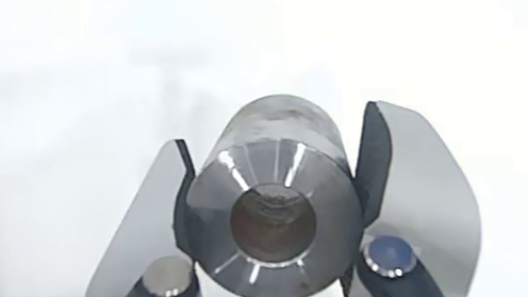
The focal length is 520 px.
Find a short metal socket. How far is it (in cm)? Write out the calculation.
Location: (273, 213)
Edges: (188, 224), (351, 179)
Apparent span = sqrt((351 - 188)^2 + (224 - 179)^2) = 169 px
True span ≈ 3.4 cm
Depth = focal length * true span / apparent span = 520 * 3.4 / 169 = 10.5 cm
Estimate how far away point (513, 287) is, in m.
0.218
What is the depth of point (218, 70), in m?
0.214
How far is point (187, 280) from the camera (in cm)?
8.5
